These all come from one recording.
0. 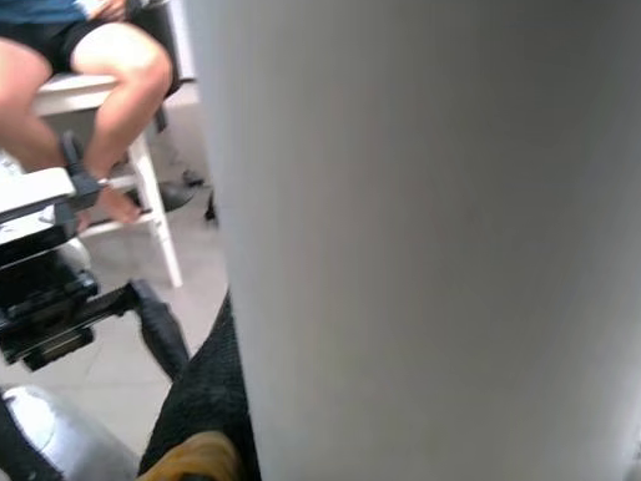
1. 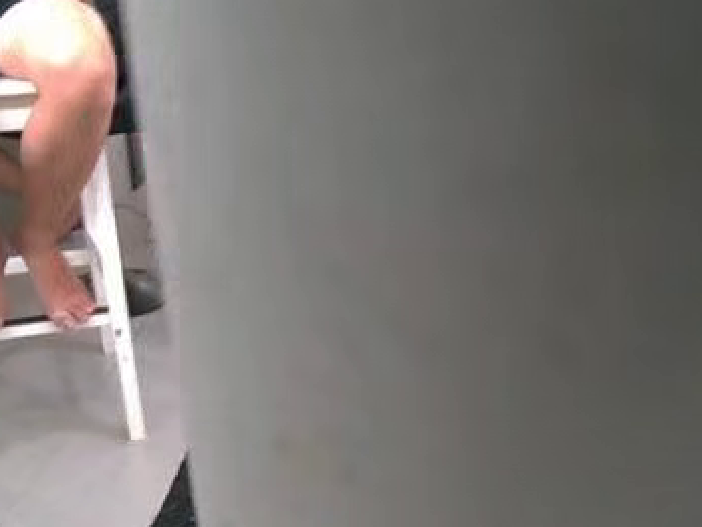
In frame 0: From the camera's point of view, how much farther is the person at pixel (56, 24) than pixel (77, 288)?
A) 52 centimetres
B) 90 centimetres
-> B) 90 centimetres
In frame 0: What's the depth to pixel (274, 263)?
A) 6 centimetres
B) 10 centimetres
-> A) 6 centimetres
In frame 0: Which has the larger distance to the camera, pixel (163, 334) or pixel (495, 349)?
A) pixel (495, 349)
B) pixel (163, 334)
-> B) pixel (163, 334)
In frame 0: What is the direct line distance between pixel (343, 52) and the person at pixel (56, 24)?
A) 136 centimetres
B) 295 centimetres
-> A) 136 centimetres
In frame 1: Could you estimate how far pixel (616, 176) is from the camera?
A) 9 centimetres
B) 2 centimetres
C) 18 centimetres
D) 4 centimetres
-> D) 4 centimetres
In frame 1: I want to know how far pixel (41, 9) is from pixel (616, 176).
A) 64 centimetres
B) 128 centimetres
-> B) 128 centimetres
